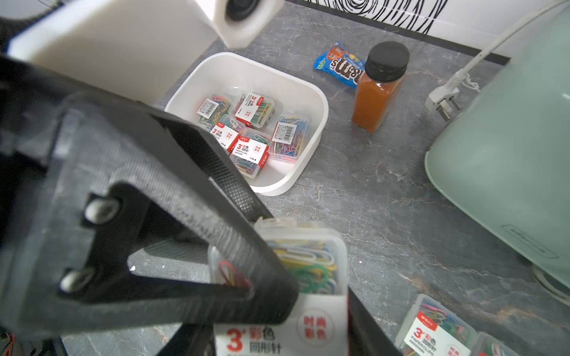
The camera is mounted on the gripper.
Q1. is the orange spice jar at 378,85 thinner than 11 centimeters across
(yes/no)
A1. yes

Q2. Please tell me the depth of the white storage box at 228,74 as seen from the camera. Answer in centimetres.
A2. 35.7

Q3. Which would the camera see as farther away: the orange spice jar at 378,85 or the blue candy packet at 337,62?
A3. blue candy packet

